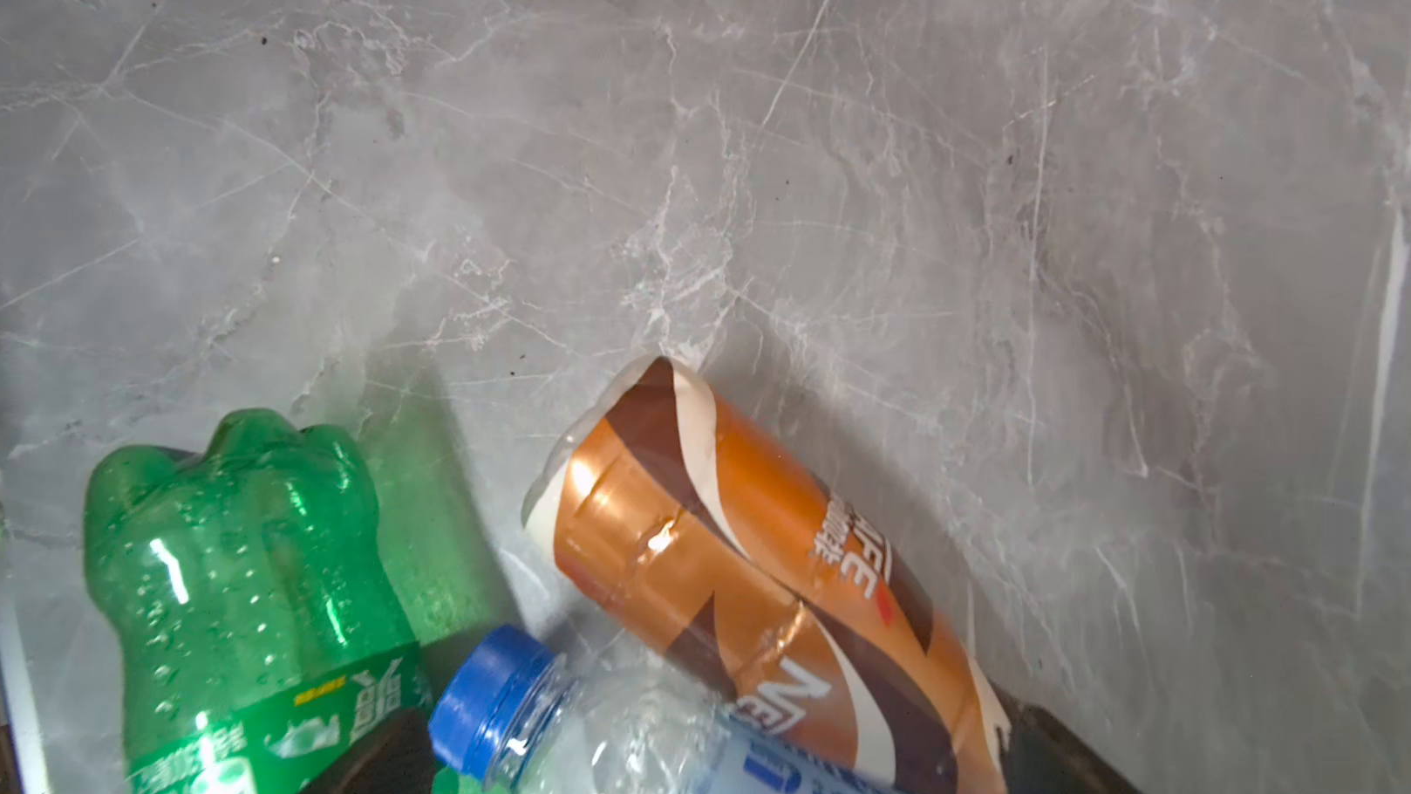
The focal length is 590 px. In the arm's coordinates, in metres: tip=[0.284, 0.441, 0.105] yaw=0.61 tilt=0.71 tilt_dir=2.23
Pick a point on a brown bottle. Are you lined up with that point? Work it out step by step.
Brown bottle: pixel (741, 565)
Where the gripper would land if lowered vertically: (716, 688)
Error right in the picture ≈ 0.006 m
Error up in the picture ≈ 0.025 m
Picture right, in the arm's axes = (cos(yaw), sin(yaw)) = (cos(0.61), sin(0.61)) = (0.820, 0.573)
Picture up, in the arm's axes = (-sin(yaw), cos(yaw)) = (-0.573, 0.820)
Move = error right × picture right + error up × picture up = 0.006 × (0.820, 0.573) + 0.025 × (-0.573, 0.820) = (-0.009, 0.024) m
New position = tip + move = (0.284, 0.441) + (-0.009, 0.024) = (0.275, 0.465) m
Distance to move = √((-0.009)² + 0.024²) = 0.026 m
Lined up (within 0.02 m)? 0.026 ≥ 0.02, so no
